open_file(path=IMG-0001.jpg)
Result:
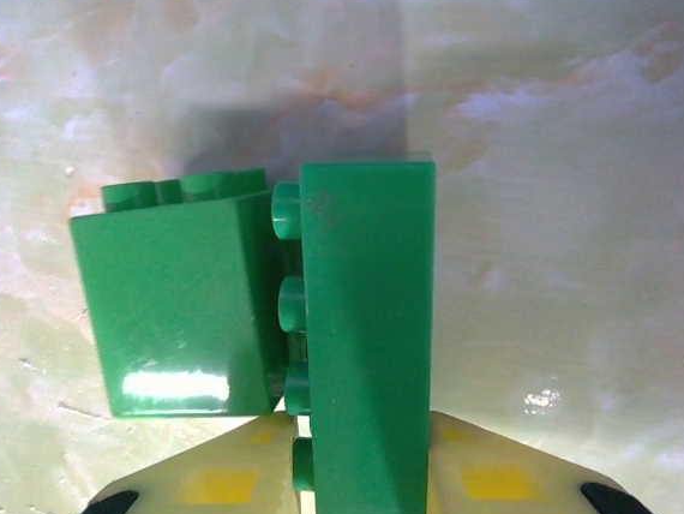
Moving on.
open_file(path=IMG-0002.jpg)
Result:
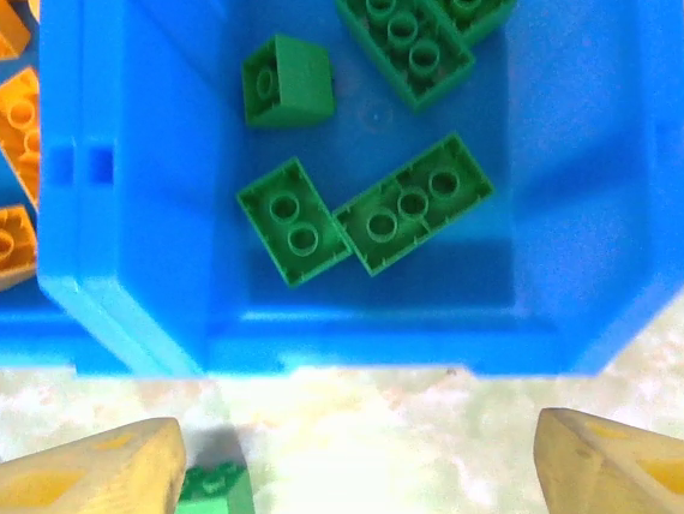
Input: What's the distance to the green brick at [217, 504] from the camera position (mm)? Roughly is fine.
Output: 196mm.
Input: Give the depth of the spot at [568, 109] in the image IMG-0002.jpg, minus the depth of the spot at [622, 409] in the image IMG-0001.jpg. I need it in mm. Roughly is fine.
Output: 52mm.
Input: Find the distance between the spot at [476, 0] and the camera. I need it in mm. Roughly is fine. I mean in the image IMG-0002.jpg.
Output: 197mm.
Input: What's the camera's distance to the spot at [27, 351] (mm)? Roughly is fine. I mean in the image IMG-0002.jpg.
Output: 181mm.
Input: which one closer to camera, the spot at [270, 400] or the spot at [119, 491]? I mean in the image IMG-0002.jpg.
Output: The spot at [119, 491].
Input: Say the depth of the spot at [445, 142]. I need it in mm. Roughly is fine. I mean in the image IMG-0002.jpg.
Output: 199mm.
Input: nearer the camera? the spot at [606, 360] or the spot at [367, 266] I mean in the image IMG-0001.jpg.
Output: The spot at [367, 266].
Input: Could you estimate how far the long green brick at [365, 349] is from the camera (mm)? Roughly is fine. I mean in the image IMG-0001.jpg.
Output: 73mm.
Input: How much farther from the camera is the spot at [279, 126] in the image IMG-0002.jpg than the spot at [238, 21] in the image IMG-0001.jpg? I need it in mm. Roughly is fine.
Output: 124mm.
